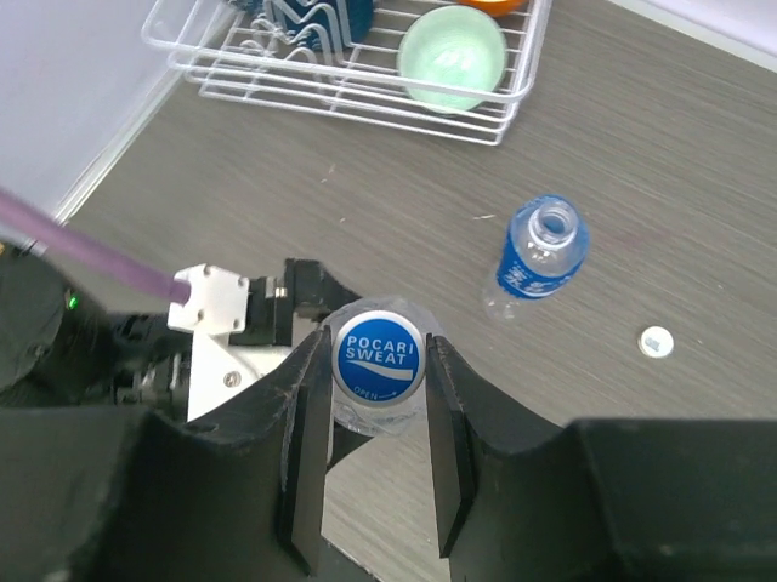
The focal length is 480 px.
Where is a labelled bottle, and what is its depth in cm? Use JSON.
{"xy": [543, 249], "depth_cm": 32.6}
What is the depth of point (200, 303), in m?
0.139
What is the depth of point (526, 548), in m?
0.057
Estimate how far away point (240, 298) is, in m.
0.148
